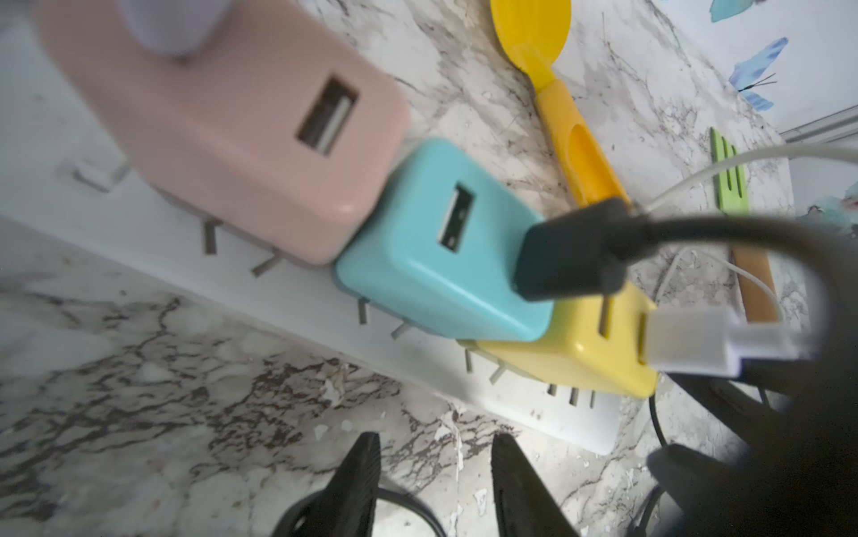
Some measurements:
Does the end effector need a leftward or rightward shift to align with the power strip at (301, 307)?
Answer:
Left, no doubt.
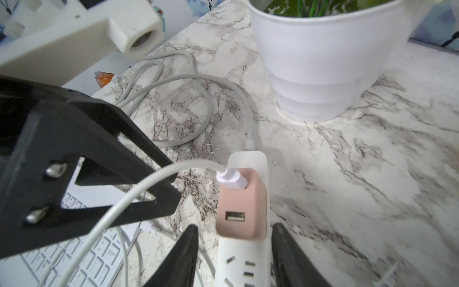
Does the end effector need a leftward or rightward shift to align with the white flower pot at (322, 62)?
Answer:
Right, no doubt.
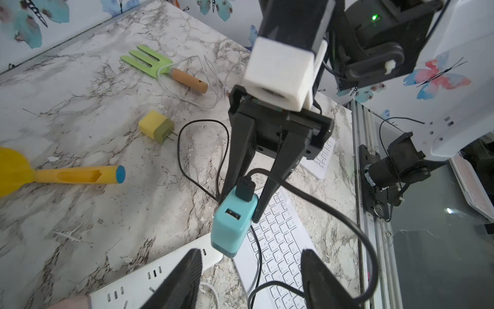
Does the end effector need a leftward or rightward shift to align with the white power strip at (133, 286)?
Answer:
Left, no doubt.
